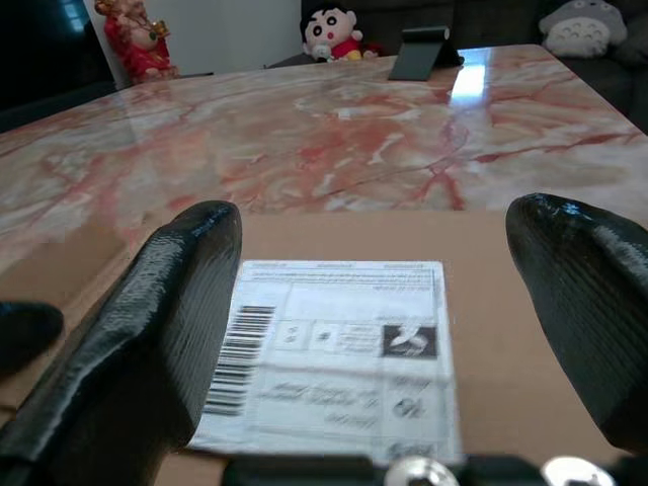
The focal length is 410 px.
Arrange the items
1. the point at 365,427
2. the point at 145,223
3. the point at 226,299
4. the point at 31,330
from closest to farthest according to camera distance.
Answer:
the point at 226,299 → the point at 365,427 → the point at 31,330 → the point at 145,223

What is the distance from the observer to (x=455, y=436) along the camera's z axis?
0.131 meters

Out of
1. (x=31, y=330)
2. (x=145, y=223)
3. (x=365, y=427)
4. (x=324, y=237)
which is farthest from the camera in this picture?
(x=145, y=223)

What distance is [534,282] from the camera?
0.090 meters

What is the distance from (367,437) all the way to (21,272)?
24.9 centimetres

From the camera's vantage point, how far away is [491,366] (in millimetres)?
153

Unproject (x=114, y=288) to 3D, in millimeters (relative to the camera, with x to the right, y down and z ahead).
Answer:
(-32, 8, 62)

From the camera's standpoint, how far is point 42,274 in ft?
0.842

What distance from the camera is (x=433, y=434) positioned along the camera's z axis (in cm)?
13.1

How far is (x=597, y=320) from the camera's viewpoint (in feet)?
0.226

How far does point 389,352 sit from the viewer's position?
0.523 ft

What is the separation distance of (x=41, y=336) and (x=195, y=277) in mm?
175

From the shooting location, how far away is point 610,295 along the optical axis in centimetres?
6.5

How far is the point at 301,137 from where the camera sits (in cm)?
43.3

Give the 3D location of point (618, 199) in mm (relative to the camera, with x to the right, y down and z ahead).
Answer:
(179, -22, 248)

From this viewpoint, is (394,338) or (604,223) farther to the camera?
(394,338)

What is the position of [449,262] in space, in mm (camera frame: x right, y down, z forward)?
(64, 14, 209)

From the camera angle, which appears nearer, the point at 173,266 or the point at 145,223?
the point at 173,266

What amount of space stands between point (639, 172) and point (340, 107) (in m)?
0.325

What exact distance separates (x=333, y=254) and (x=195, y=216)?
0.500 ft

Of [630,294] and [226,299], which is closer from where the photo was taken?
[630,294]

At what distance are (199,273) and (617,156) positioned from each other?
1.094 feet

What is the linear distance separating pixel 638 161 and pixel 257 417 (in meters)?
0.306
